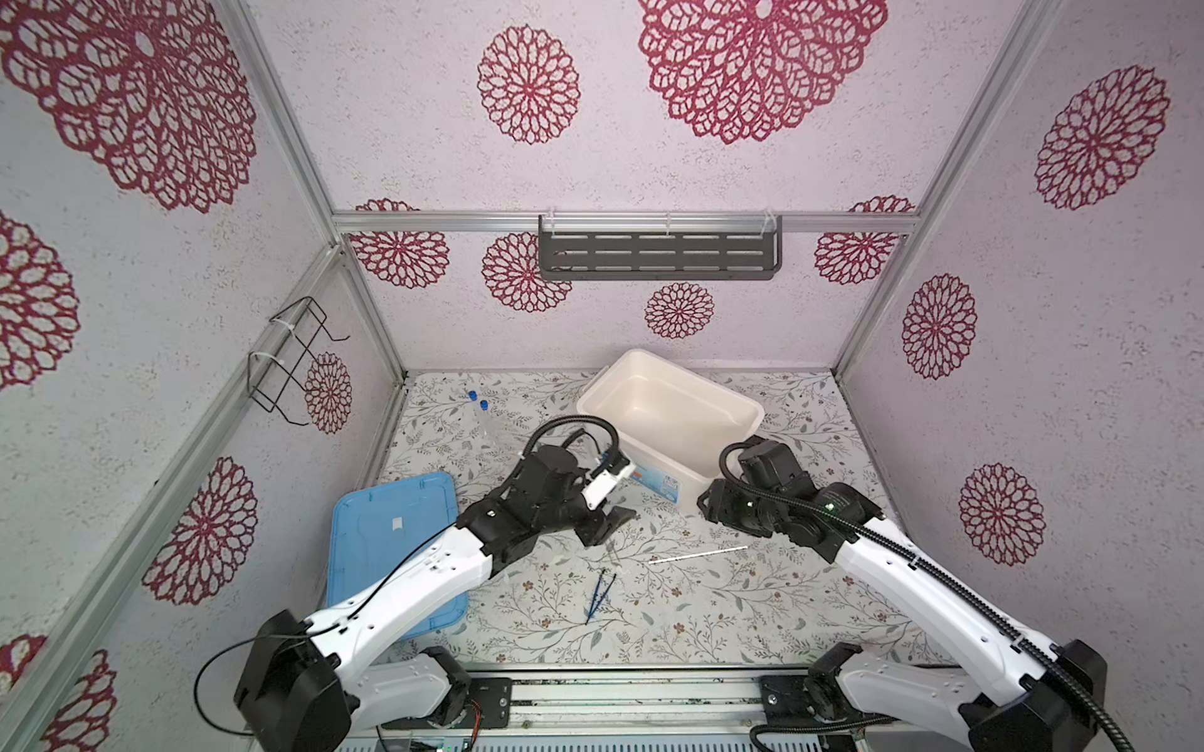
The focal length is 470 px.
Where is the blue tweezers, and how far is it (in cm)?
(595, 603), 85.7 cm
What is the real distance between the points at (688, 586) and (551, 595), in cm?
25.9
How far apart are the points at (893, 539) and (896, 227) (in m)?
0.750
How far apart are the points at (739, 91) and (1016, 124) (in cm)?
45.5
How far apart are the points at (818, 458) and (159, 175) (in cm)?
123.2
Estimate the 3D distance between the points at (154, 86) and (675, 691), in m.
1.137
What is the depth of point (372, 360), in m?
1.168
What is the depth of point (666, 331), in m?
1.205
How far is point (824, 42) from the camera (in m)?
0.741
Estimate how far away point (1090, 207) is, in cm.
65.0
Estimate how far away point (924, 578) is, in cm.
46.4
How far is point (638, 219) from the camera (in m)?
0.937
